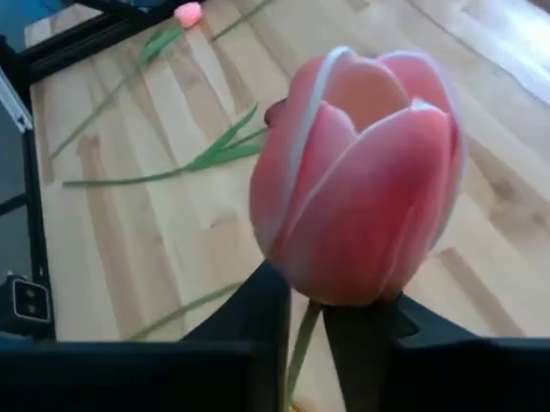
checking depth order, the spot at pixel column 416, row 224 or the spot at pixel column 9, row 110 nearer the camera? the spot at pixel column 416, row 224
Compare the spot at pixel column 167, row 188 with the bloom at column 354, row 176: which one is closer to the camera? the bloom at column 354, row 176
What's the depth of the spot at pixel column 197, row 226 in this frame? roughly 43.0cm
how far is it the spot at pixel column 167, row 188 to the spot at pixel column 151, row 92 roughly 18.4cm
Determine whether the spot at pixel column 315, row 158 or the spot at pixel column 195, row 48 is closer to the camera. the spot at pixel column 315, row 158
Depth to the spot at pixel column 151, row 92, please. roughly 55.9cm
